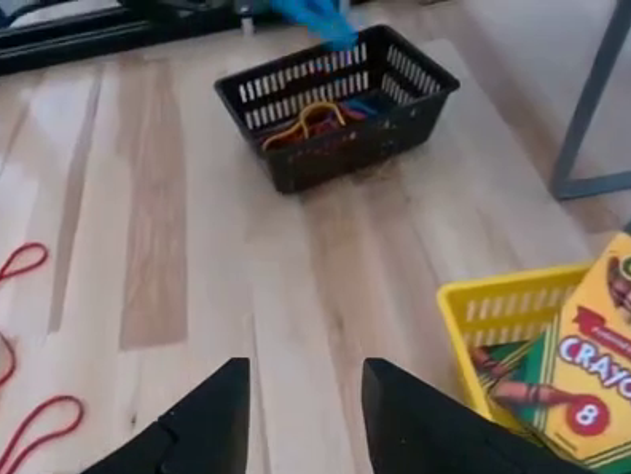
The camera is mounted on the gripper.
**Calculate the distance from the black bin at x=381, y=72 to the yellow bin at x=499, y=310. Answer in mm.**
265 millimeters

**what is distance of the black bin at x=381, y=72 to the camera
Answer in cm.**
44.4 centimeters

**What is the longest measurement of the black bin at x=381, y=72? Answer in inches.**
6.4 inches

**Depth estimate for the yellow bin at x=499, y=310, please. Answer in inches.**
10.6 inches

